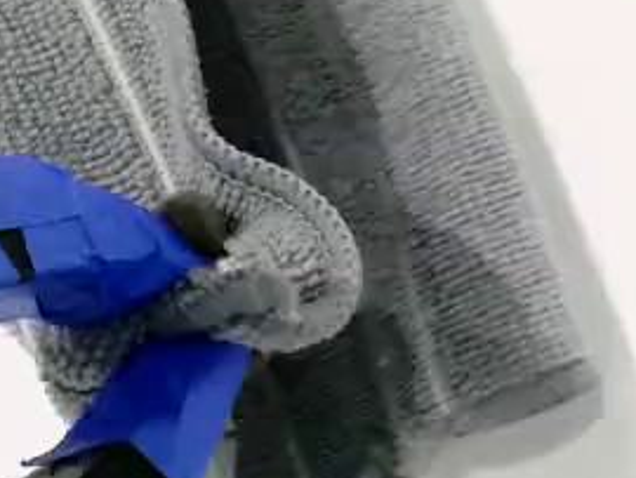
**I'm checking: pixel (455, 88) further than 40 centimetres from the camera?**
No.

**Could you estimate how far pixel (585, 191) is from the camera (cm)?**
17

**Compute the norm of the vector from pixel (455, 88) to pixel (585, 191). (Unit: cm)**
3

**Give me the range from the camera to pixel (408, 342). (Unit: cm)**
17

